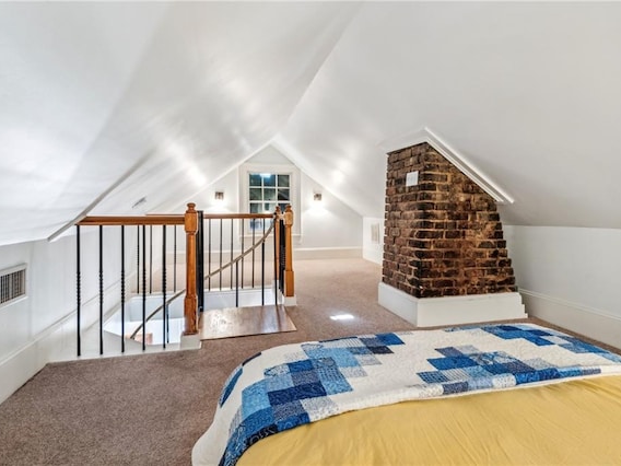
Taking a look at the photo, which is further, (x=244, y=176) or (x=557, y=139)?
(x=244, y=176)

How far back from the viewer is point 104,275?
3053 mm

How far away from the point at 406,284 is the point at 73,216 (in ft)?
8.83

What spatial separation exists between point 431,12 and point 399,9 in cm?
20

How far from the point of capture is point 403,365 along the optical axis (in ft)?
3.11

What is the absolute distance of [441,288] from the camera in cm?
286

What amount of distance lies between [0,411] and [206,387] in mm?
952

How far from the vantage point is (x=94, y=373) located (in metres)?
1.86

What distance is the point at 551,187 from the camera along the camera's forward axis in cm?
242

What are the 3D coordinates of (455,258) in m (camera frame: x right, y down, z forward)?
(1.34, 0.24, 2.91)

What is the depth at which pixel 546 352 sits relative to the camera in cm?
103

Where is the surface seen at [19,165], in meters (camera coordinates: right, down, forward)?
(-0.97, -0.22, 1.02)

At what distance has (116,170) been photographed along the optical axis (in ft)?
5.64

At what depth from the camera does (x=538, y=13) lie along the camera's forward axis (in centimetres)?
143

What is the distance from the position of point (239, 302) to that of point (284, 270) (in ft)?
3.02

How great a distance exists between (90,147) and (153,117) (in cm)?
33

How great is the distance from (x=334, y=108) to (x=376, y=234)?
3.23m

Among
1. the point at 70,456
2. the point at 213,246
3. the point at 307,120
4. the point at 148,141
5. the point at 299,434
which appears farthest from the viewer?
the point at 213,246

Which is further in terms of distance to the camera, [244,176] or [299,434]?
[244,176]

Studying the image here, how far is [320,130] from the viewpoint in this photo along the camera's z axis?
4151 millimetres

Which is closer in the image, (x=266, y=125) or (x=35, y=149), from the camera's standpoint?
(x=35, y=149)

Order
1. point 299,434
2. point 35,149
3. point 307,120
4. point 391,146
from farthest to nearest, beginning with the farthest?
1. point 307,120
2. point 391,146
3. point 35,149
4. point 299,434

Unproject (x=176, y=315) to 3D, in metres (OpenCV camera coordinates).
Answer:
(-1.77, 1.09, 4.09)
